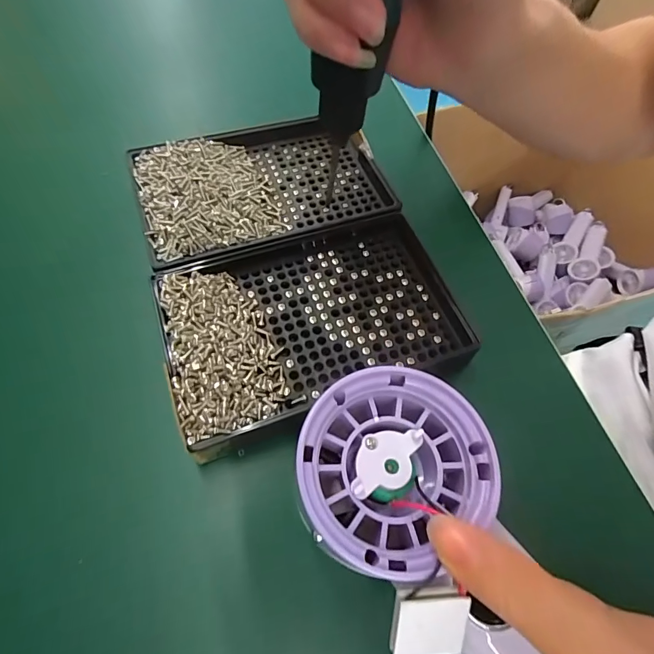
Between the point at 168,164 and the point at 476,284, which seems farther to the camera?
the point at 476,284

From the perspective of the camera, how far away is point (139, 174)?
0.219 metres

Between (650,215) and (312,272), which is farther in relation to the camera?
(650,215)

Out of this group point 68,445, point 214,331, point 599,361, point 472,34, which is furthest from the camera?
point 68,445

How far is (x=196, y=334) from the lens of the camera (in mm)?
178

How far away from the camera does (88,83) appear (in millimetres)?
871

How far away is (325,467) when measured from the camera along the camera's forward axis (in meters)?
0.133

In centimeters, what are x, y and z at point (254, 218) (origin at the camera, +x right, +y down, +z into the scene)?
(-3.9, -5.8, 21.8)

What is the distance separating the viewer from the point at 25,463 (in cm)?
71.8

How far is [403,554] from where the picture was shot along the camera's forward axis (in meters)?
0.119

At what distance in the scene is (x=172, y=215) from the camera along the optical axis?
204 mm

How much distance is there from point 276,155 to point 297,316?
11.5cm

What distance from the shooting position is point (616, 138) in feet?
0.916

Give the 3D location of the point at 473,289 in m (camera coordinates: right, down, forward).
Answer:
(0.090, -0.023, 0.250)

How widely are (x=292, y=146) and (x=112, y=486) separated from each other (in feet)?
2.378

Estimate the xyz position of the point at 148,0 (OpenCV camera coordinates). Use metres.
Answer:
(-0.412, -0.754, 0.943)

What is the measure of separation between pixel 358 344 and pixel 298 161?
129 mm

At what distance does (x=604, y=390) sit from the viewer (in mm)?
306

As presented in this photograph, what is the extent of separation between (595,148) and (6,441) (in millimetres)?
926

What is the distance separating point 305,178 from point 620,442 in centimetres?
27.4

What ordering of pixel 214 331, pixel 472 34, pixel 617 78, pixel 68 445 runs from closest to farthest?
pixel 472 34 < pixel 214 331 < pixel 617 78 < pixel 68 445

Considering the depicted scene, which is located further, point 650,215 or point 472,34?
point 650,215

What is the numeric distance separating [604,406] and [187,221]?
1.005 feet
